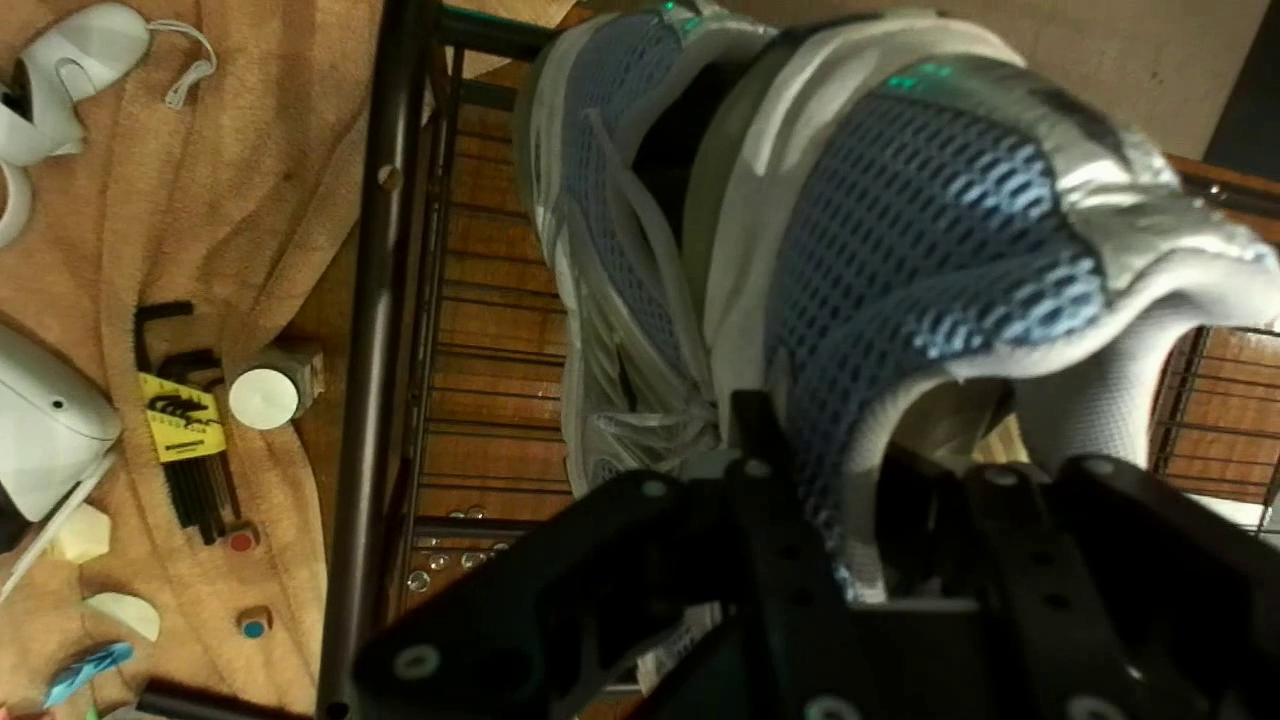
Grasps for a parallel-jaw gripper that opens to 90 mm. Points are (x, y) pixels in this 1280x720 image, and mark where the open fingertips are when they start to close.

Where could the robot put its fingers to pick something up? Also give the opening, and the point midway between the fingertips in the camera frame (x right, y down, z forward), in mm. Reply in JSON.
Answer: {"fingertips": [[220, 371], [328, 406]], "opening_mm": 73, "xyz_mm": [-261, 19, 518]}

